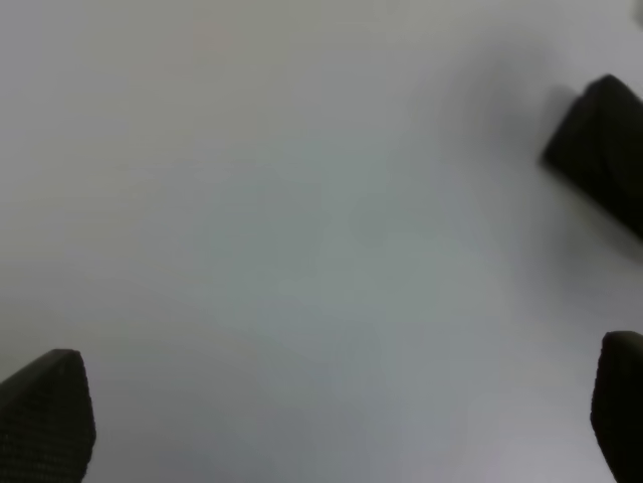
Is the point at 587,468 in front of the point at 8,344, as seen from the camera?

no

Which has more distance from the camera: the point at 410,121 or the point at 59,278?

the point at 410,121

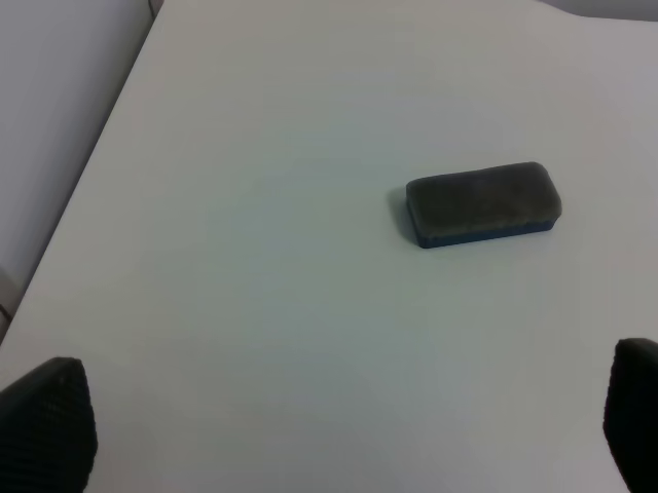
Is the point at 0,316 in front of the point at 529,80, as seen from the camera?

yes

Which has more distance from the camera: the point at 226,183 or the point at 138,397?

the point at 226,183

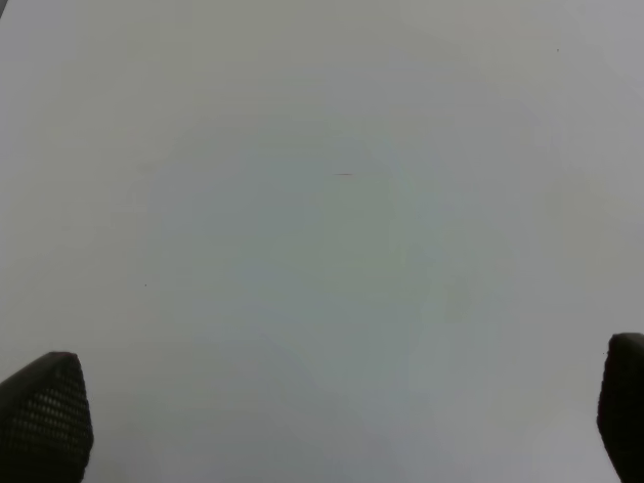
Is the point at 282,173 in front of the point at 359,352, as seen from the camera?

no

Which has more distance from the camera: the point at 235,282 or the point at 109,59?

the point at 109,59

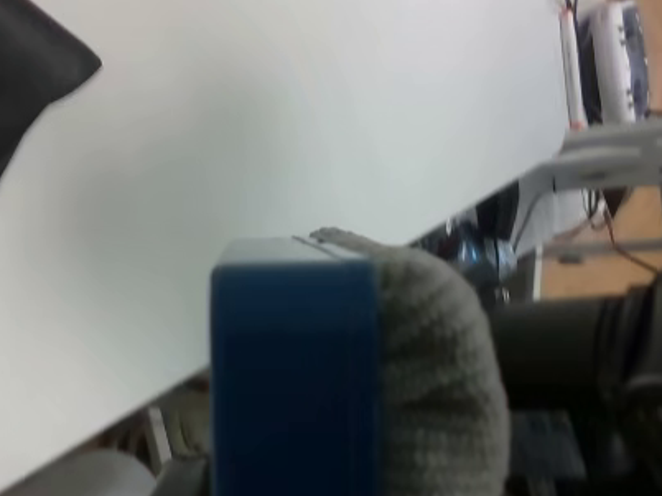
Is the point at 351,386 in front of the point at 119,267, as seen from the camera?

yes

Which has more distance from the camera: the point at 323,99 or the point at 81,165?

the point at 323,99

